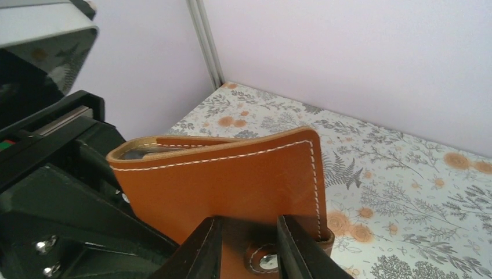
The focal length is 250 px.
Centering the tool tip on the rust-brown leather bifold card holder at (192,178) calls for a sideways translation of 20 millimeters to the left.
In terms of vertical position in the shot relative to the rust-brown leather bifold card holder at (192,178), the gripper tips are further down.
